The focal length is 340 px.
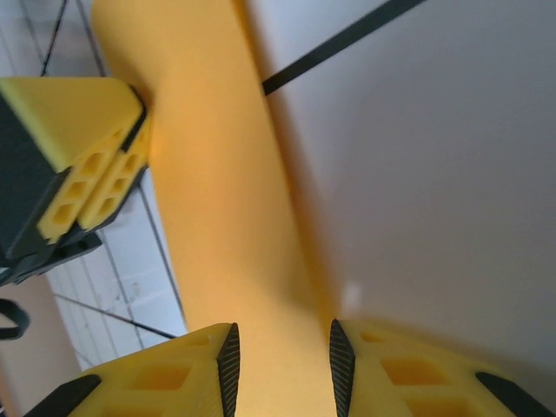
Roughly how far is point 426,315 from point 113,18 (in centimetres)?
16.7

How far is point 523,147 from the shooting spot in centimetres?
5.9

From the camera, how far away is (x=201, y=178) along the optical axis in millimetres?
134

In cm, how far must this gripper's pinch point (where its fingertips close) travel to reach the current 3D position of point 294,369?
3.7

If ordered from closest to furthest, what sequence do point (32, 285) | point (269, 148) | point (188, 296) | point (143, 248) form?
point (269, 148)
point (188, 296)
point (143, 248)
point (32, 285)

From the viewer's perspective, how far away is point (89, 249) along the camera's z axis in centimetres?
17.7

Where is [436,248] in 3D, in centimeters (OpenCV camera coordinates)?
(3.5, 0.8, 7.5)

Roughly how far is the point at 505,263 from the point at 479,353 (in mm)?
23

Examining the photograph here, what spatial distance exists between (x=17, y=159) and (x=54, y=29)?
15.1 cm

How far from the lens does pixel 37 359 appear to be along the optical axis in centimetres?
57.3

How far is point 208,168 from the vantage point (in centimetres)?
12.8

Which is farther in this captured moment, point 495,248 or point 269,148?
point 269,148

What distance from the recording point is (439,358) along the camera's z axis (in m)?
0.070

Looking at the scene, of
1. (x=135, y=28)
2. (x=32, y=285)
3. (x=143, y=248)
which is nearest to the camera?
(x=135, y=28)

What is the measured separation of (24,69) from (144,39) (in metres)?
0.229

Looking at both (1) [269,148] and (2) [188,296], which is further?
(2) [188,296]

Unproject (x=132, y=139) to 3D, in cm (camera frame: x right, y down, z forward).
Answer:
(-6.0, -3.0, 14.1)

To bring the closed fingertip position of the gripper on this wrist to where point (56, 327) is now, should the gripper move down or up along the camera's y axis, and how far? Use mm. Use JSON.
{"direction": "down", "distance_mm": 165}

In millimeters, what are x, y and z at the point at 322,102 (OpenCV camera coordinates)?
(11, -27, 86)

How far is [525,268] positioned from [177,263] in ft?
0.481

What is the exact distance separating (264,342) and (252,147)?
0.246ft

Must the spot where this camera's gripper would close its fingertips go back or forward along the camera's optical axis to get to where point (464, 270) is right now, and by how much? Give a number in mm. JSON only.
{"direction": "back", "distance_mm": 21}

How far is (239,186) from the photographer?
118 mm

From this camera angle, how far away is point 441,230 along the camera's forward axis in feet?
0.240

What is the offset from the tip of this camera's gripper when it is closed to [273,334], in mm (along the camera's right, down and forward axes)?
(-4, 11, 34)

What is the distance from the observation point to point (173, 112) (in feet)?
0.443
